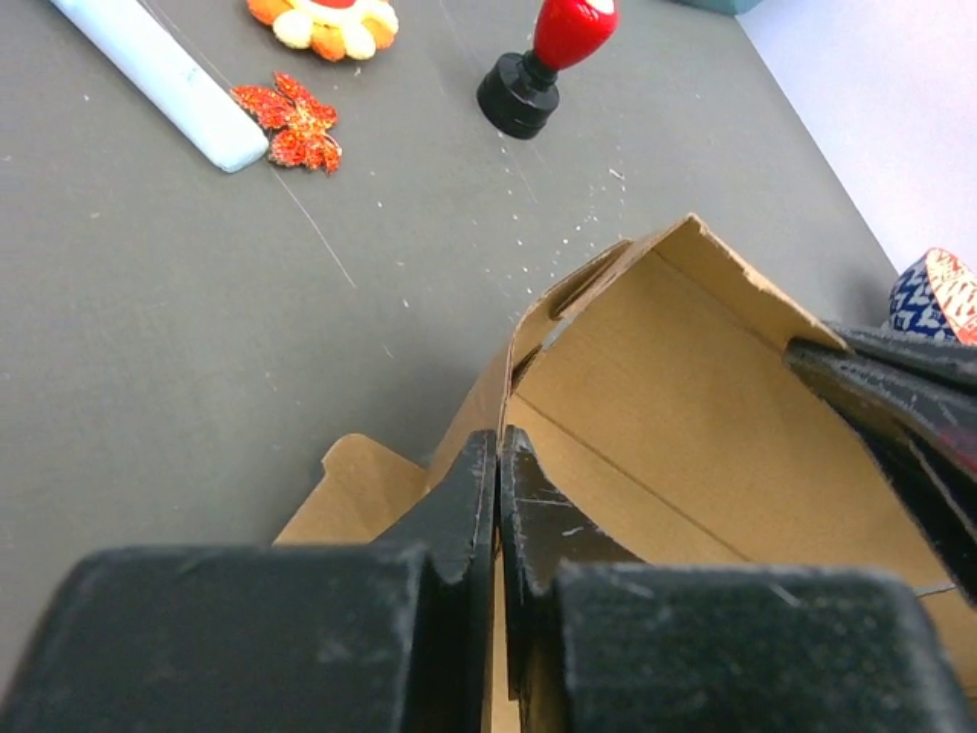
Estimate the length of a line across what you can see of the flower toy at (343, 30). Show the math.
Real size ≈ 5.6 cm
Opposite edges: (274, 30), (396, 30)
Size in the image = 396 − 274 = 122 px
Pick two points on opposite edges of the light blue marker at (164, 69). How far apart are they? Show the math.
Real size ≈ 2.1 cm
Opposite edges: (143, 91), (183, 51)
Size in the image = √((183 − 143)² + (91 − 51)²) = 57 px
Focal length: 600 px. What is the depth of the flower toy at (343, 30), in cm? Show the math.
Distance from the camera = focal length × real size ÷ size in the image = 600 × 5.6 ÷ 122 = 27.5 cm
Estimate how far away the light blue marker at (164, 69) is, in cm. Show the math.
Distance from the camera = focal length × real size ÷ size in the image = 600 × 2.1 ÷ 57 = 22.1 cm
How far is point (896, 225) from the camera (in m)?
0.56
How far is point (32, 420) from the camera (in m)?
0.16
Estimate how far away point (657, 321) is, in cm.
19.3
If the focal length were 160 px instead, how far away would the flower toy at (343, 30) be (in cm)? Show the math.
Distance from the camera = focal length × real size ÷ size in the image = 160 × 5.6 ÷ 122 = 7.3 cm
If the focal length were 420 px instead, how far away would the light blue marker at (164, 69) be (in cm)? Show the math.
Distance from the camera = focal length × real size ÷ size in the image = 420 × 2.1 ÷ 57 = 15.5 cm
